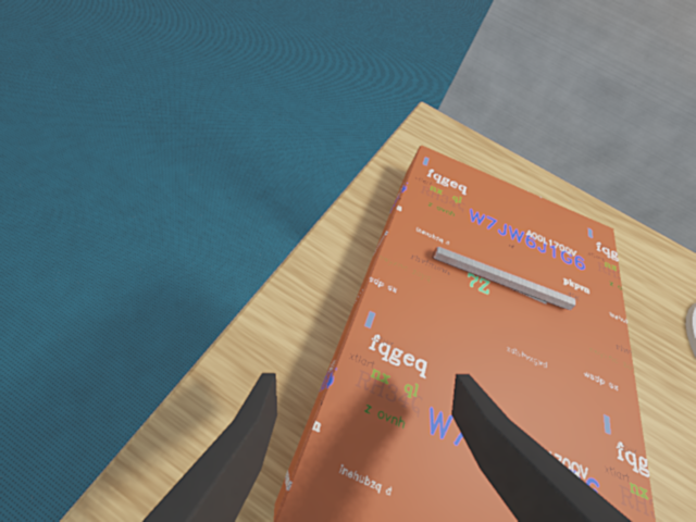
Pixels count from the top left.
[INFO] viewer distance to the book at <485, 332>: 14.4 centimetres
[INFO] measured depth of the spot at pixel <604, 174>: 47.6 centimetres
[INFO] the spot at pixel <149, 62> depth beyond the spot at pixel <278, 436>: 143.9 centimetres
